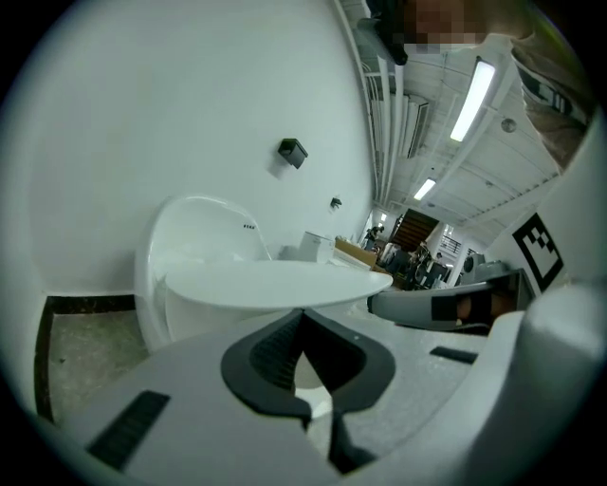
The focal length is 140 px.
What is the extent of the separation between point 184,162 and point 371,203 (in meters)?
4.896

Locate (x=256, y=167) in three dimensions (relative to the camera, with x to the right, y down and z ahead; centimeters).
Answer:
(-25.8, -41.7, 73.2)

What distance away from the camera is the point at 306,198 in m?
1.276

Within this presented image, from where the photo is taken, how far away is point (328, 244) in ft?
4.167

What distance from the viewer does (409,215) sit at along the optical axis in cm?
451.5

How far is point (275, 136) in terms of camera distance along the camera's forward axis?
72.8 centimetres

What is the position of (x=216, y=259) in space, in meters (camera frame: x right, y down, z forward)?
(-0.271, 0.057, 0.412)

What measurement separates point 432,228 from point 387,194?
7.506 ft

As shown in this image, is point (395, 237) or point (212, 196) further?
point (395, 237)

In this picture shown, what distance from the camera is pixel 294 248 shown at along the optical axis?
143.8 cm

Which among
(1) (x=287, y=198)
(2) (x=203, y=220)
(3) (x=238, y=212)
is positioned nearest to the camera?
(2) (x=203, y=220)

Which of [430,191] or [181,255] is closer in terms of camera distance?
[181,255]

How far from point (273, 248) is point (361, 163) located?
2.137 metres

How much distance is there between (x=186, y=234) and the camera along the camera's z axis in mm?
313

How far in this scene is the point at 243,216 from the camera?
47.2cm

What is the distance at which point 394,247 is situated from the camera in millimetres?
4508

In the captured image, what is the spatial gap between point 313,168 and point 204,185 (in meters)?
0.907

